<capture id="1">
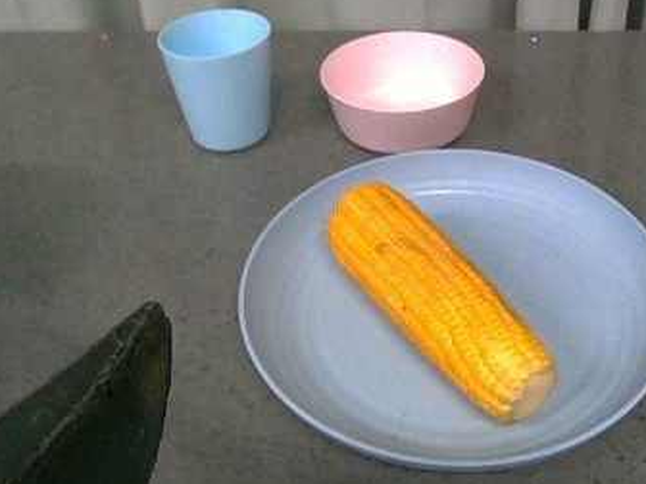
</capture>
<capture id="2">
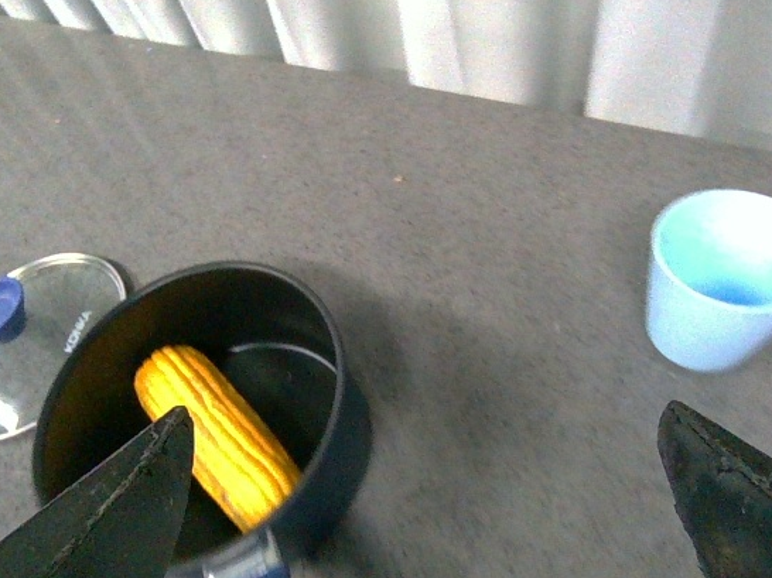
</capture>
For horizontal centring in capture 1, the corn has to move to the left.
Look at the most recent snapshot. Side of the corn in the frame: left.
